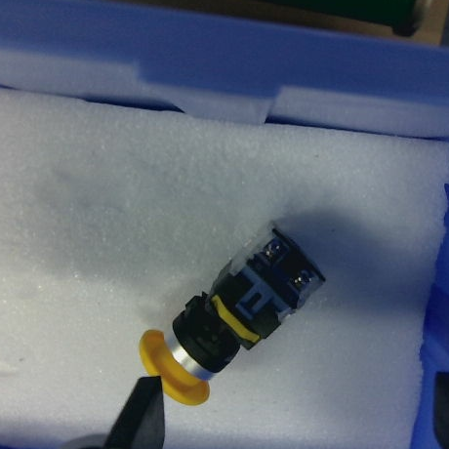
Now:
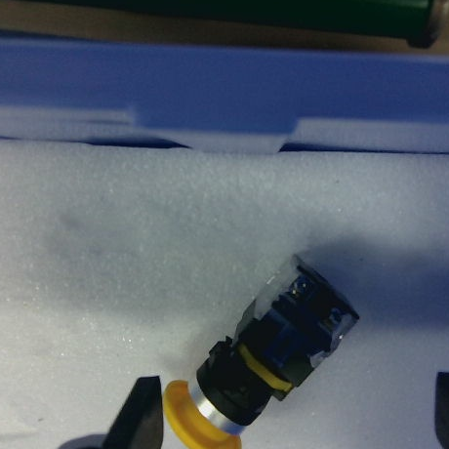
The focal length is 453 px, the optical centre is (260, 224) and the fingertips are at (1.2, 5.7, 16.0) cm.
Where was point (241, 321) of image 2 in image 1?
[217, 279]
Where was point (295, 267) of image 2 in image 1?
[270, 231]
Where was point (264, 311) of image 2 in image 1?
[239, 268]
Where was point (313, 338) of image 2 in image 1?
[282, 295]
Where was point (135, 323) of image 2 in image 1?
[117, 274]
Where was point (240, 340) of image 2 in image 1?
[215, 293]
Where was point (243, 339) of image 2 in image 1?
[218, 292]
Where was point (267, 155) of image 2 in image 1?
[254, 125]
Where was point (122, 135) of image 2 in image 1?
[118, 92]
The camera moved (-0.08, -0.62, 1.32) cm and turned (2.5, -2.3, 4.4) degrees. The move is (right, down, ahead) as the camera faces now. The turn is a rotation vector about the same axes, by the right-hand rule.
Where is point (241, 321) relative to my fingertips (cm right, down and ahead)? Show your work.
Same point in image 1: (217, 279)
Lens distortion: small
Without the rotation = (217, 279) rotated by (-2.5, 2.3, -4.4) degrees = (240, 301)
Parallax in y = 301 - 321 = -20 px
Pixels from centre = 301 - 224 = 77 px
Depth = (focal length * move down - pixels from centre * move ahead) / parallax = (453 * (-0.62) - 77 * 1.32) / (-20) = (-280.86 - 101.64) / (-20) = -382.5 / (-20) = 19.1 cm
Right of the camera = (x - centre x) * depth / focal length = (241 - 260) * 19.1 / 453 = -0.8 cm
Down from the camera = (y - centre y) * depth / focal length = (321 - 224) * 19.1 / 453 = 4.1 cm
From the fingertips = (right, down, depth) - fingertips = (-0.8, 4.1, 19.1) - (1.2, 5.7, 16.0) = (-2.0, -1.6, 3.1) cm
Is that point where the fingertips would close? no
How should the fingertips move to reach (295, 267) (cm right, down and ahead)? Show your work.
Same point in image 1: (270, 231)
Lens distortion: small
Without the rotation = (270, 231) rotated by (-2.5, 2.3, -4.4) degrees = (290, 249)
Parallax in y = 249 - 267 = -18 px
Pixels from centre = 249 - 224 = 25 px
Depth = (focal length * move down - pixels from centre * move ahead) / parallax = (453 * (-0.62) - 25 * 1.32) / (-18) = (-280.86 - 33) / (-18) = -313.86 / (-18) = 17.4 cm
Right of the camera = (x - centre x) * depth / focal length = (295 - 260) * 17.4 / 453 = 1.3 cm
Down from the camera = (y - centre y) * depth / focal length = (267 - 224) * 17.4 / 453 = 1.7 cm
From the fingertips = (right, down, depth) - fingertips = (1.3, 1.7, 17.4) - (1.2, 5.7, 16.0) = (0.1, -4.0, 1.4) cm
Is that point where the fingertips would close? no
